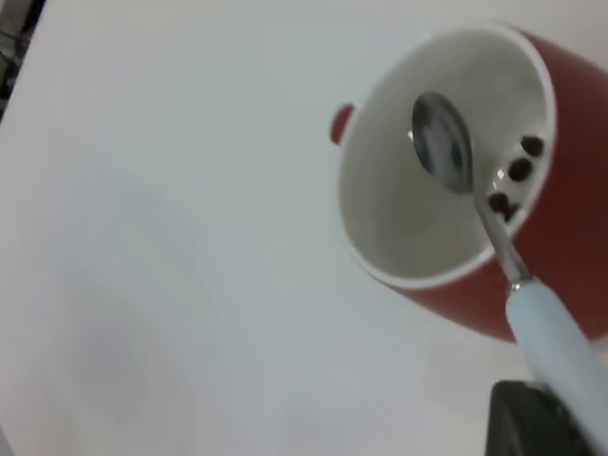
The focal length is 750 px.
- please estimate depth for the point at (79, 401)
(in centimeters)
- Maybe 51 cm.
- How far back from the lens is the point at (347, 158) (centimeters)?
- 24 cm from the camera.
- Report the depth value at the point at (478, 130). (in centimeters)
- Approximately 23 cm.
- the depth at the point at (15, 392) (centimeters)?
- I'd say 59 cm.
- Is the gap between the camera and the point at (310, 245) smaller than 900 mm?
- yes
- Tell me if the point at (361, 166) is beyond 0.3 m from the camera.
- no
